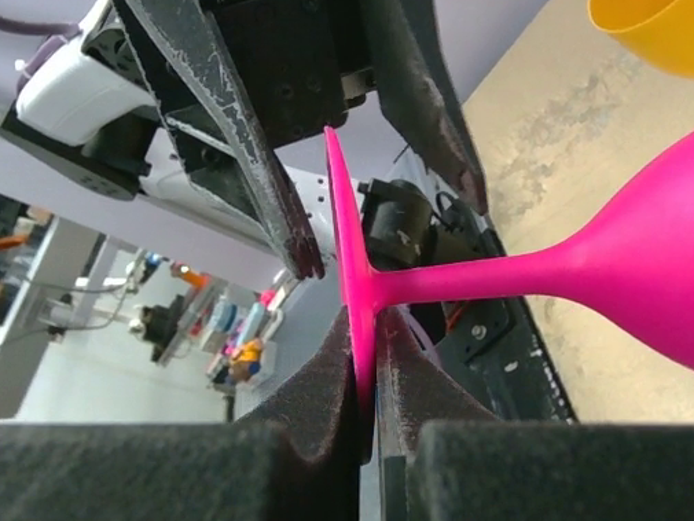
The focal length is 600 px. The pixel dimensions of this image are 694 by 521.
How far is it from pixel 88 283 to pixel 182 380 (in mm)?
2155

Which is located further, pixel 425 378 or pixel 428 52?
pixel 428 52

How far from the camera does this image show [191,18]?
6.02 inches

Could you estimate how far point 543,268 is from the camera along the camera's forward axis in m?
0.14

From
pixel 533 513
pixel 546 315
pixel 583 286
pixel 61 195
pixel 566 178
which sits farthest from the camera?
pixel 61 195

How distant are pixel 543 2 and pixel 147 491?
2.666ft

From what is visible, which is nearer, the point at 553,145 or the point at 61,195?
the point at 553,145

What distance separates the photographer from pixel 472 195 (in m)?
0.16

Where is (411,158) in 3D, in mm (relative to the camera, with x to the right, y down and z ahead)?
(93, -144, 843)

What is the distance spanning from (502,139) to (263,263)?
0.59m

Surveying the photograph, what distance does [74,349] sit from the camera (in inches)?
119.64

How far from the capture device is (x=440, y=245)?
589 mm

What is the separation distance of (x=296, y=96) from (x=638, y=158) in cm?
38.9

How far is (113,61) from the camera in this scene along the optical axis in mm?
338

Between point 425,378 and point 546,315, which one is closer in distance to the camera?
point 425,378

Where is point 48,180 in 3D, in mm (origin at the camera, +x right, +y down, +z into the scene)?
(-485, -130, 992)

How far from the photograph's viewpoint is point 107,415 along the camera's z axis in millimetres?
2895

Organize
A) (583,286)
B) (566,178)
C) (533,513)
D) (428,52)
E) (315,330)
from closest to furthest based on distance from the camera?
1. (533,513)
2. (583,286)
3. (428,52)
4. (566,178)
5. (315,330)

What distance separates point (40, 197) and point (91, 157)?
24.17 inches

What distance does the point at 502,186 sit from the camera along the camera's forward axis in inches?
25.22

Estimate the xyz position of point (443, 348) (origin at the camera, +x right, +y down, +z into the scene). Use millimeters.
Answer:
(100, 90, 611)

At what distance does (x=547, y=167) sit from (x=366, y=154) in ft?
1.16

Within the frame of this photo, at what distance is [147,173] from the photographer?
52.6 centimetres
